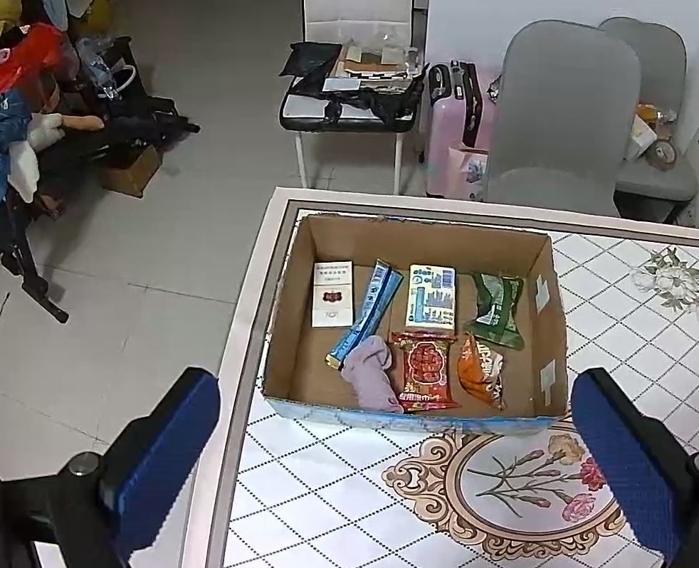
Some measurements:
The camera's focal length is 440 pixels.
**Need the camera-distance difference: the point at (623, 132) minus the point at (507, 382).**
Something like 421 millimeters.

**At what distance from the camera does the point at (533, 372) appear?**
It's 562 millimeters away.

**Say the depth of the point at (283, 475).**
About 539 millimeters.

